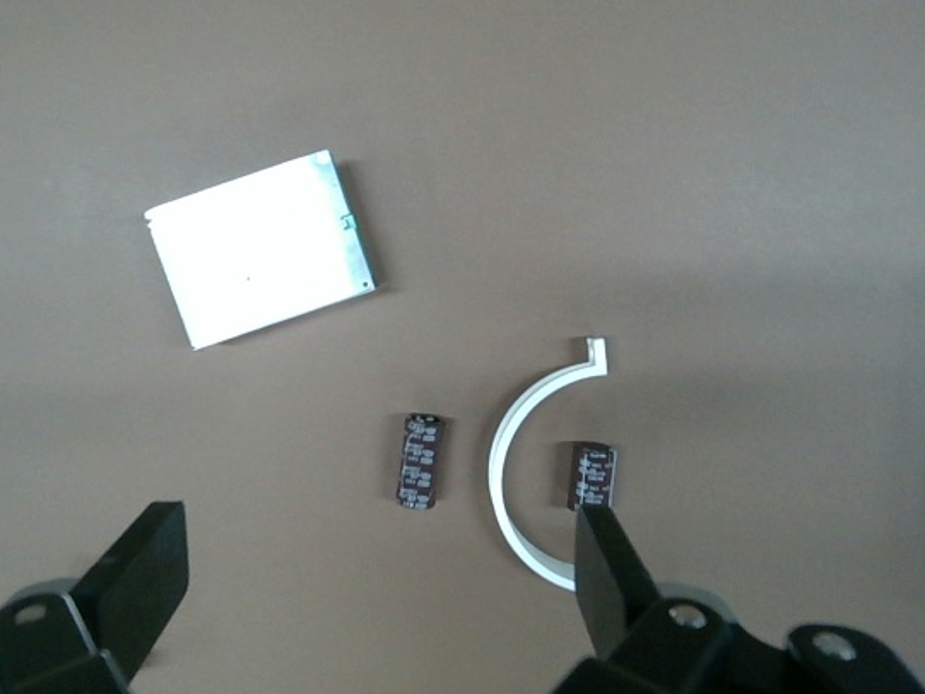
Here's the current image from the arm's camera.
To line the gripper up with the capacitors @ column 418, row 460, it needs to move 7 mm to the right.
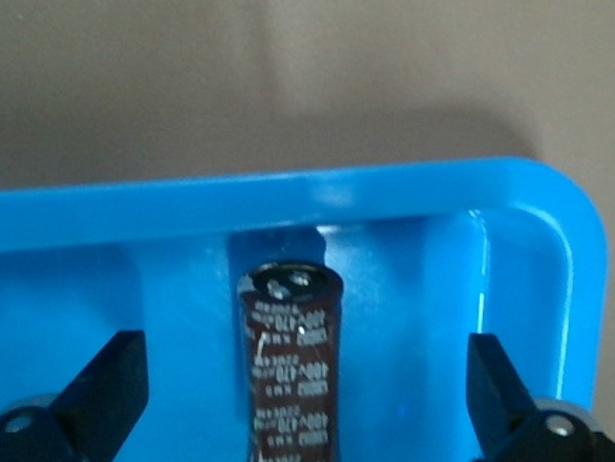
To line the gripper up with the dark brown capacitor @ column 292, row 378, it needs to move 3 mm to the left.
